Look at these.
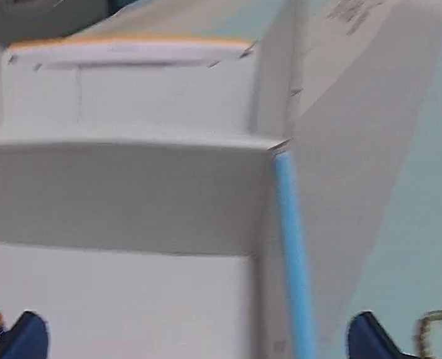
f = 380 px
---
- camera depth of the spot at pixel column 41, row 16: 0.762 m
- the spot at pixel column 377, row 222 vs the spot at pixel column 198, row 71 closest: the spot at pixel column 377, row 222
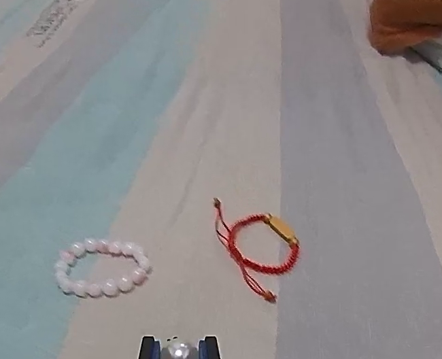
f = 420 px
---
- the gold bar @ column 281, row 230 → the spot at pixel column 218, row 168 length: 0.116 m
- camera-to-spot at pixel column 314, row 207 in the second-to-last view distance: 0.378 m
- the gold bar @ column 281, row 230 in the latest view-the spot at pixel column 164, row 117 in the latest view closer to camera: the gold bar @ column 281, row 230 in the latest view
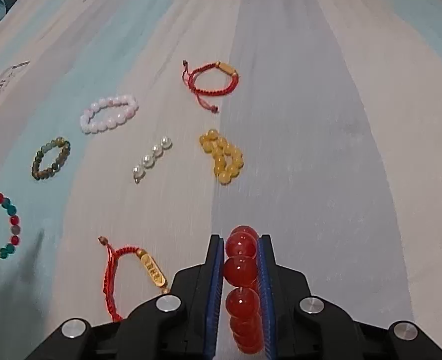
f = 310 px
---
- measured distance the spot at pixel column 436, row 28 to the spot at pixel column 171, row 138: 0.463 m
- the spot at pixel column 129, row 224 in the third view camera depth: 0.257 m
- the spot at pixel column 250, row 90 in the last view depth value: 0.331 m
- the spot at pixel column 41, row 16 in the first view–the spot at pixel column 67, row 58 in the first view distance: 0.435 m
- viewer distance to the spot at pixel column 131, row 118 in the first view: 0.472 m
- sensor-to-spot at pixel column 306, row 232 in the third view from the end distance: 0.353 m
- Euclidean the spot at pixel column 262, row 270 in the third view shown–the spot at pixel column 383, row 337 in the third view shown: 0.044 m
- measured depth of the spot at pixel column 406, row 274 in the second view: 0.323 m
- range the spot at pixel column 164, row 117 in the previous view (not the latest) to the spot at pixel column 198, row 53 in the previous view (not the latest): 0.226 m
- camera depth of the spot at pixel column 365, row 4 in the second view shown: 0.913 m
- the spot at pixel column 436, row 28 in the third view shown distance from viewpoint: 0.371 m
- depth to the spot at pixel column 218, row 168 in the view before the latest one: 0.443 m
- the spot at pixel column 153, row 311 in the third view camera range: 0.074 m
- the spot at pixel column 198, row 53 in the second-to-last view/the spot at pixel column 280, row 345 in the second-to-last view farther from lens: the spot at pixel column 198, row 53 in the second-to-last view
